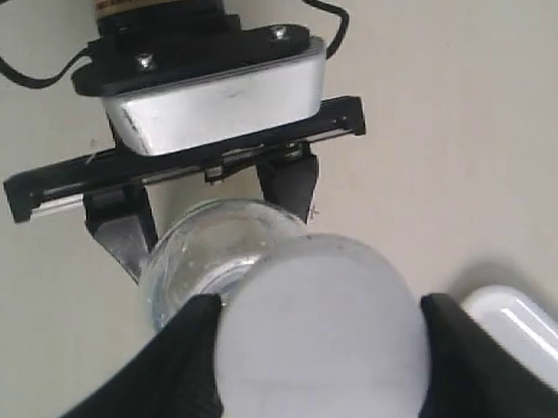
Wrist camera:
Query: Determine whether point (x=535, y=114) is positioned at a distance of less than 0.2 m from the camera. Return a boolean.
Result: False
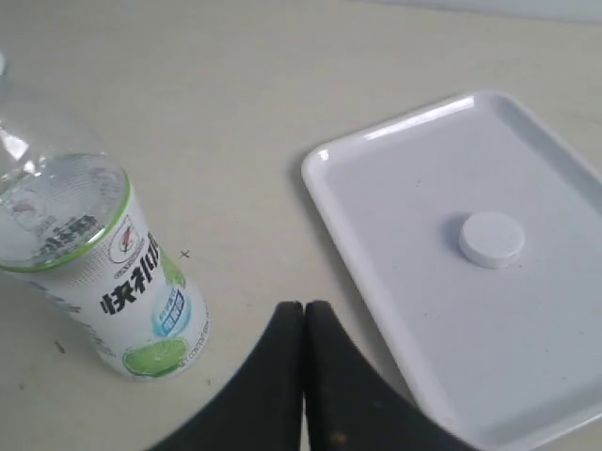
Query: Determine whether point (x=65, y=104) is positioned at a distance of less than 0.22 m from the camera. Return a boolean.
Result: False
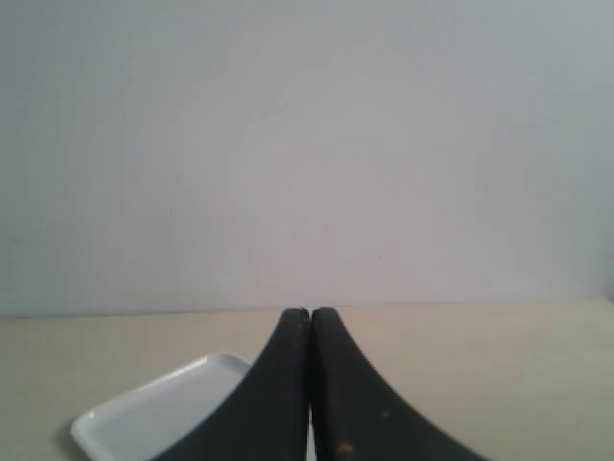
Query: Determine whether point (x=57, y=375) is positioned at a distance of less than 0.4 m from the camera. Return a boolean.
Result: False
